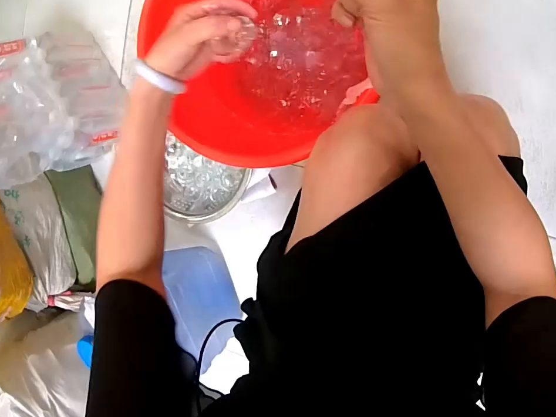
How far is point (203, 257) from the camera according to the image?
2.870 ft

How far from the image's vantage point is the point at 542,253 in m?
0.239

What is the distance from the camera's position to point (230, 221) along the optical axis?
0.880 m

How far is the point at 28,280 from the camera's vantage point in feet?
2.285

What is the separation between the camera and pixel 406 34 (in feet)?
0.609

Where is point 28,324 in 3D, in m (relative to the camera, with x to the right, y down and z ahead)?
(-0.703, 0.323, 0.801)

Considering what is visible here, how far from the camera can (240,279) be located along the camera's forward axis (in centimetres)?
89.8

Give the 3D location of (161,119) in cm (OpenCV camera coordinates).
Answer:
(-11.8, -9.0, 34.4)

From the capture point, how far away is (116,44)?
0.862 meters

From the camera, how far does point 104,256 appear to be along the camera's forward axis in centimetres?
33.0

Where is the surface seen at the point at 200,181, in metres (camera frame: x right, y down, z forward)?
(-0.174, -0.060, 0.796)

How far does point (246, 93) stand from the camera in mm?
623
